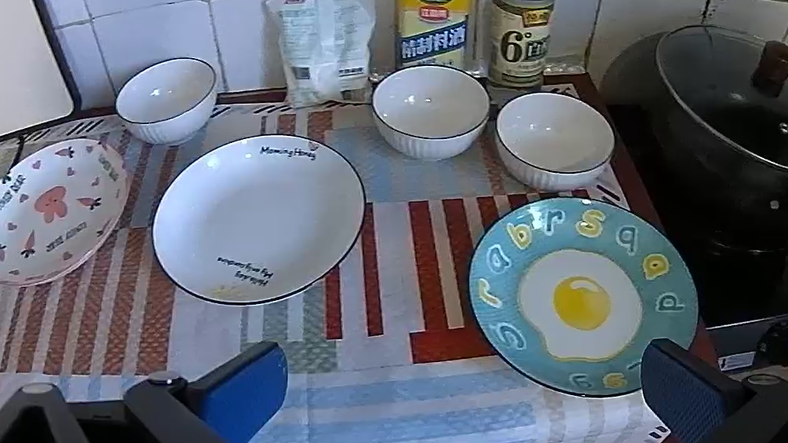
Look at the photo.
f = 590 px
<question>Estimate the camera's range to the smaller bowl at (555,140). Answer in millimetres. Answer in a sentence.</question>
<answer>Seen from the camera, the smaller bowl at (555,140) lies at a depth of 595 mm.</answer>
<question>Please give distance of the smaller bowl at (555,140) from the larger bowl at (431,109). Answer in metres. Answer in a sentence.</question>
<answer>The smaller bowl at (555,140) and the larger bowl at (431,109) are 0.134 m apart.</answer>
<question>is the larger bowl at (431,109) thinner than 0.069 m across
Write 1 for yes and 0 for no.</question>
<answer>0</answer>
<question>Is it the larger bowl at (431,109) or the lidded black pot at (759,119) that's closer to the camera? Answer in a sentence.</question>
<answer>Between the larger bowl at (431,109) and the lidded black pot at (759,119), the one closer to the camera is the lidded black pot.</answer>
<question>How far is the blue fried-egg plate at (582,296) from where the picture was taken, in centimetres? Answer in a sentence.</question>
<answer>The blue fried-egg plate at (582,296) appears at a camera distance of 49.8 cm.</answer>
